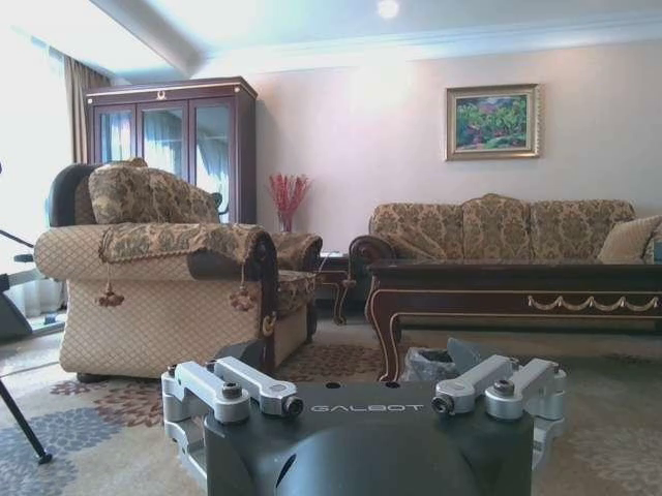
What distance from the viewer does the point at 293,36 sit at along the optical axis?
3.711 metres

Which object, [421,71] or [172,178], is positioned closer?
[172,178]

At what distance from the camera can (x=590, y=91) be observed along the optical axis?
11.311 feet

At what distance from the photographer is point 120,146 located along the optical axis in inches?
150.15

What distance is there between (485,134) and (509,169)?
0.375m

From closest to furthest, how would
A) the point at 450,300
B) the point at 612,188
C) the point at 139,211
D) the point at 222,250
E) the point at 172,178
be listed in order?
the point at 222,250, the point at 450,300, the point at 139,211, the point at 172,178, the point at 612,188

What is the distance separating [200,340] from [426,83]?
122.95 inches

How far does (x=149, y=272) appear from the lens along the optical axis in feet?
4.987

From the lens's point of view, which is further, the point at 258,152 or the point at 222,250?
the point at 258,152

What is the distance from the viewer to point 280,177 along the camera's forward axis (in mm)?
3664

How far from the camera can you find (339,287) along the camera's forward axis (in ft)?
9.702

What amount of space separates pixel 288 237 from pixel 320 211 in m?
1.554

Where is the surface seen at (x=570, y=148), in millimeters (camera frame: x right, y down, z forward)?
(2042, -907, 3475)

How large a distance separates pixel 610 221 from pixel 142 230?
129.17 inches

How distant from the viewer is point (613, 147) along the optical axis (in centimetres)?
341.6

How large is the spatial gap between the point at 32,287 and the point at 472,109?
408.8cm

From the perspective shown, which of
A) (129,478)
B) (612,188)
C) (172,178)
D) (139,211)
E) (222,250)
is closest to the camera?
(129,478)

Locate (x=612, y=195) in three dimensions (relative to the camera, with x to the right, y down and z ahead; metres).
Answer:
(2.370, -0.491, 3.418)

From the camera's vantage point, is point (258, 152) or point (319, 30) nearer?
point (319, 30)

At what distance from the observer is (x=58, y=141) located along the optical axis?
363.2cm

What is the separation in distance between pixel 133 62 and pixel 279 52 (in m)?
1.351

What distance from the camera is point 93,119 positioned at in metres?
3.828

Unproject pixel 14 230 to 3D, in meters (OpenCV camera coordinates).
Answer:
(-2.521, -0.181, 3.206)
